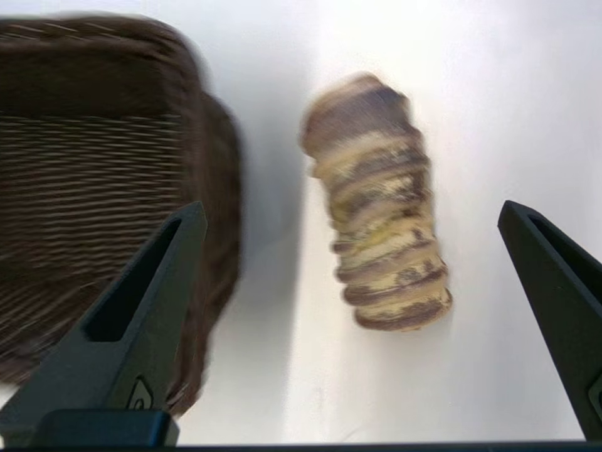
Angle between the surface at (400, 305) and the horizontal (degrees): 18
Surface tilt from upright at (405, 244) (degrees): 62
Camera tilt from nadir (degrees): 20
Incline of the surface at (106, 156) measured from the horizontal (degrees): 1
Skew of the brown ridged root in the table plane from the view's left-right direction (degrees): 75
